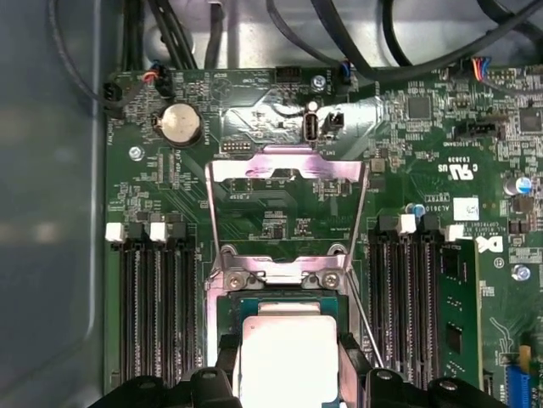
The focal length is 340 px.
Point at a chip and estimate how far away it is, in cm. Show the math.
Position in the image: (419, 110)
Edges: (407, 107), (430, 107)
Size in the image = 430 - 407 = 23 px
True size ≈ 1.2 cm
Depth = focal length × true size / size in the image = 340 × 1.2 / 23 = 17.7 cm
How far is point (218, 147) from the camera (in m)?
0.17
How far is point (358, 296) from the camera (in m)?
0.17
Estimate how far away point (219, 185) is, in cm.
17.3
